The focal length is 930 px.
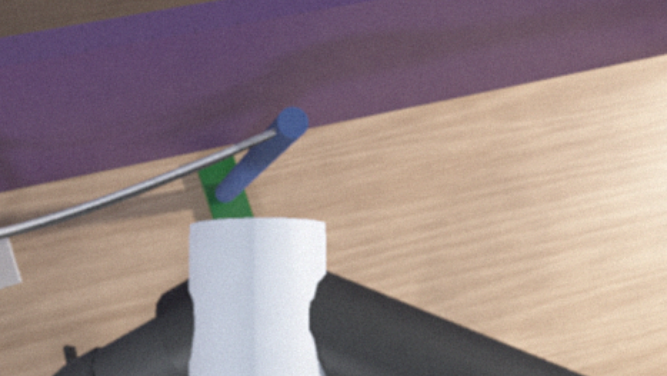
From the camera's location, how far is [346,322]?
0.69 meters

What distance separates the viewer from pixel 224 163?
1184 millimetres

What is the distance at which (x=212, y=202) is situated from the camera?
1173 millimetres

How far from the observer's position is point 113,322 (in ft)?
3.74

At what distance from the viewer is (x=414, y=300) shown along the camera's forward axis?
123.5 cm

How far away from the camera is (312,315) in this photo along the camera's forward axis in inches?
27.15

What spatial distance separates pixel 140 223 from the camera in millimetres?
1163

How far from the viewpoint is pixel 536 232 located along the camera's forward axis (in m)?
1.29

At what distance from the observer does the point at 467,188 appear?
1.27 meters
